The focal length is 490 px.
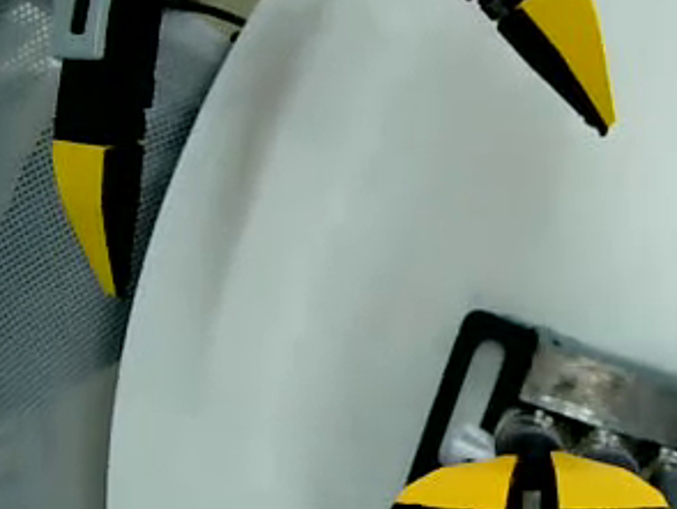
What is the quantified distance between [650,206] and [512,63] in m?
0.090

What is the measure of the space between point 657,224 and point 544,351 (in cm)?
8.2

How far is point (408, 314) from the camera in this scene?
0.665 ft

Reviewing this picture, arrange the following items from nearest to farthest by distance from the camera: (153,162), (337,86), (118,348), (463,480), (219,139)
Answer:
(463,480) → (337,86) → (219,139) → (153,162) → (118,348)

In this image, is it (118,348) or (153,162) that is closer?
(153,162)

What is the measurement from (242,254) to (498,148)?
0.427 ft

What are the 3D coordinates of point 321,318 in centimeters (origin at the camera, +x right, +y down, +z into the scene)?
(-0.8, 2.8, 21.8)

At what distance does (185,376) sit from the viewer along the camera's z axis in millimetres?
245

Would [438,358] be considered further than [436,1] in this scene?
No

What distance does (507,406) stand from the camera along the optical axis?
177 millimetres

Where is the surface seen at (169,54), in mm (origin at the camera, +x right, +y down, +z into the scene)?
(-105, -107, 254)

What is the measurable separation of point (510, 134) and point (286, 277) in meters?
0.119

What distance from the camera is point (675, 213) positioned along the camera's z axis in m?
0.164

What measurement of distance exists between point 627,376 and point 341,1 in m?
0.226

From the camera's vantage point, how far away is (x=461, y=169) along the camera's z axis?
20.2cm

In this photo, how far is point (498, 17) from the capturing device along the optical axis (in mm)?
125

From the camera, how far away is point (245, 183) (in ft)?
0.798

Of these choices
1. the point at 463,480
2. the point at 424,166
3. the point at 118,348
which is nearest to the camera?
the point at 463,480

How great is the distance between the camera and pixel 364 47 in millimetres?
229

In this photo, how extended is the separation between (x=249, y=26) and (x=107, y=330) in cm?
20.5

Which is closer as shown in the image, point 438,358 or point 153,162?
point 438,358

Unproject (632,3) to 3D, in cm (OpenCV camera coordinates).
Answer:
(13.2, -12.3, 18.0)

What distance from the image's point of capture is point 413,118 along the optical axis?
213mm
